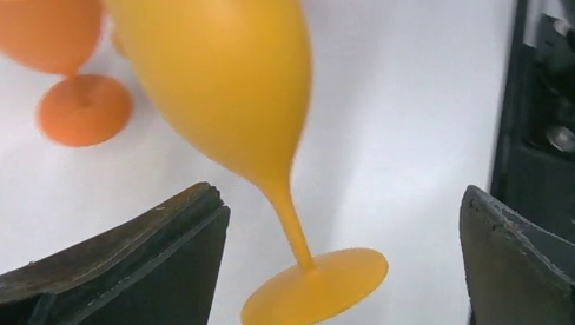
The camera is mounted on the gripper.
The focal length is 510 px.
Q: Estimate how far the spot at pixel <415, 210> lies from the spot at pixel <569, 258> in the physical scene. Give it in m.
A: 0.358 meters
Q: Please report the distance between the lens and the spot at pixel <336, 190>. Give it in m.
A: 0.442 meters
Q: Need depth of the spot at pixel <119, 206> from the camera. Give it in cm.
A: 42.1 centimeters
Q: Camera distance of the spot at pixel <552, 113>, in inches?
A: 19.2 inches
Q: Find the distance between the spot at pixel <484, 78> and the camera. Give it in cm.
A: 52.2 centimeters
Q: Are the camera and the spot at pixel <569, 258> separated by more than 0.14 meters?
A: nope
